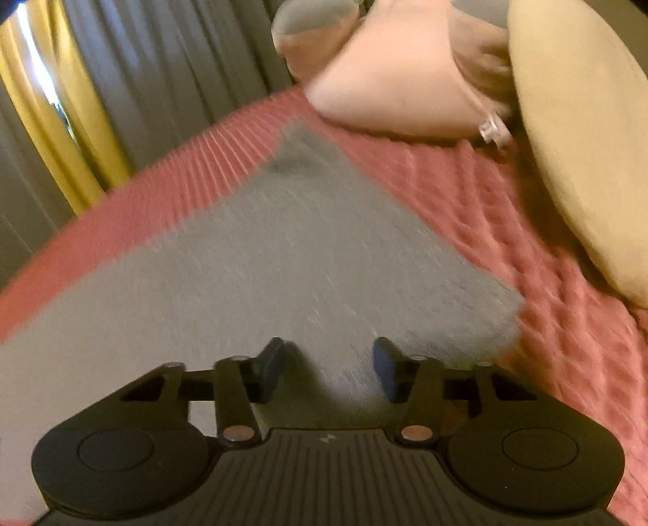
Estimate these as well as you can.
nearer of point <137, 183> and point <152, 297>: Point <152, 297>.
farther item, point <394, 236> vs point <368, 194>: Point <368, 194>.
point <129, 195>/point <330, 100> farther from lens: Point <129, 195>.
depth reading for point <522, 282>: 15.5 centimeters.
